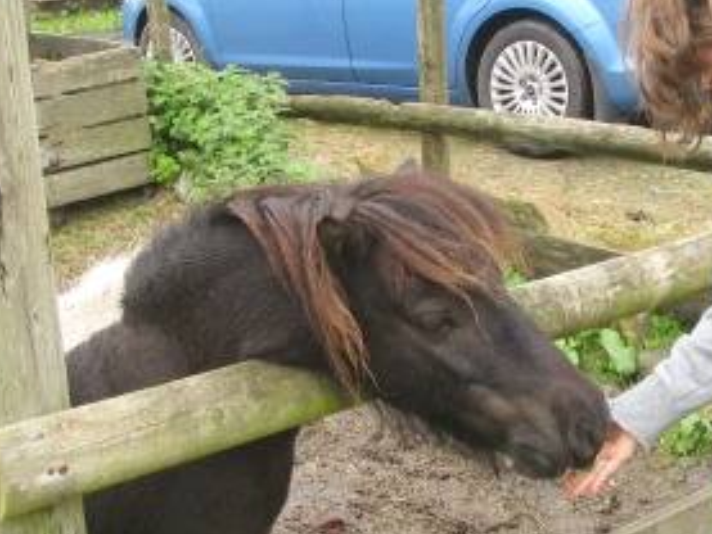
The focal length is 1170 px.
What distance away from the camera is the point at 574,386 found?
7.16 feet

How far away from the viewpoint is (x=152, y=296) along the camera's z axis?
8.06 feet

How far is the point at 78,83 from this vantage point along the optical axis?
7066mm

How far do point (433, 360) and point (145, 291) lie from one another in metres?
0.66

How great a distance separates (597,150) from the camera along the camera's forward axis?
4.47m

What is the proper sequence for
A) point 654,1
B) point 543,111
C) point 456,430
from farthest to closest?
1. point 543,111
2. point 456,430
3. point 654,1

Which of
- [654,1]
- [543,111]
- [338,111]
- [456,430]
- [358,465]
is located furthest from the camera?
[543,111]

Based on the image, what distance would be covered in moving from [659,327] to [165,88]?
3.87 m

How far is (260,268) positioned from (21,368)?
618 mm

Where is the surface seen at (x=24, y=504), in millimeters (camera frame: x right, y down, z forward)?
(-484, 348, 1730)

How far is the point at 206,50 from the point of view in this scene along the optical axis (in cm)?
944

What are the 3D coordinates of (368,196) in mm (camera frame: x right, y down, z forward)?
(26, -135, 2237)

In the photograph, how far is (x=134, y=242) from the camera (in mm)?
6813

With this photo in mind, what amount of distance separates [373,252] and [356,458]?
7.57ft

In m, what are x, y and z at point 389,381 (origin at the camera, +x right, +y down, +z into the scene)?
(0.06, 0.22, 2.22)

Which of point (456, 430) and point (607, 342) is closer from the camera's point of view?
point (456, 430)

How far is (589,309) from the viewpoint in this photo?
101 inches

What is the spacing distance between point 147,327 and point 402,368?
587mm

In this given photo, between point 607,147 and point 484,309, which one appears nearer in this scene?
point 484,309

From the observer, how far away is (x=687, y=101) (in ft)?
6.59

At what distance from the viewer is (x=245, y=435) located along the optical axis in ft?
6.74

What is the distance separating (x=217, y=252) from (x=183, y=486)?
499mm
